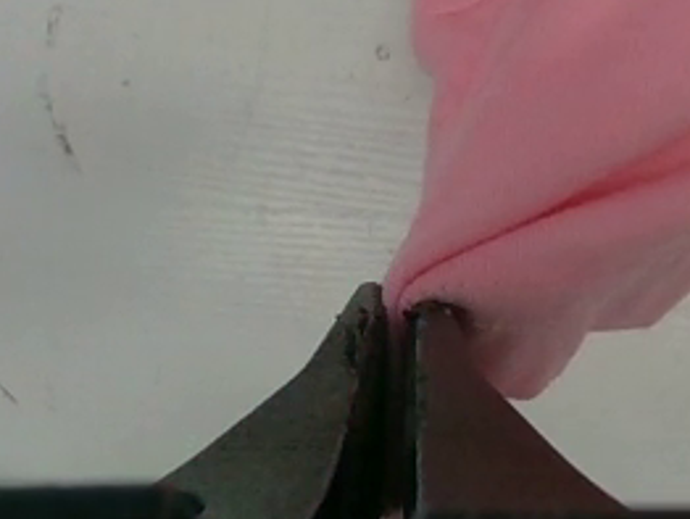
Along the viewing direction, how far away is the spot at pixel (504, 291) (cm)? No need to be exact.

I'd say 18 cm.

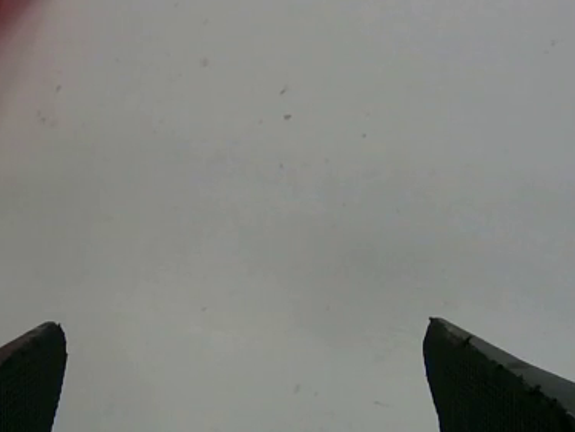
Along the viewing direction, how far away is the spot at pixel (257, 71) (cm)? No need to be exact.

I'd say 56 cm.

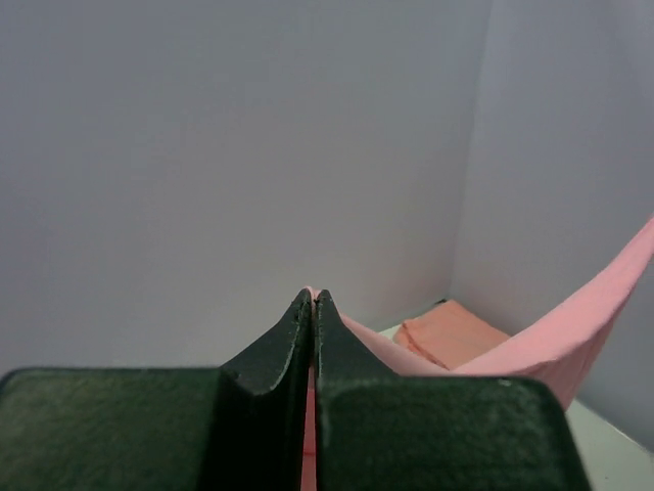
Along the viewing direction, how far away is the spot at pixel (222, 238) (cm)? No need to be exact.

I'd say 79 cm.

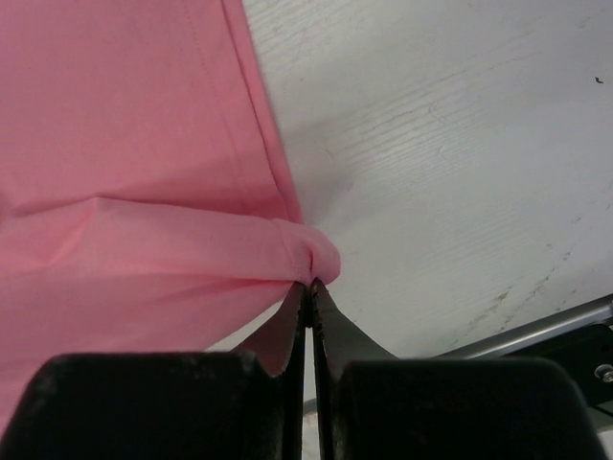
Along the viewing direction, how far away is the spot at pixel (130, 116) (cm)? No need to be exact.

I'd say 20 cm.

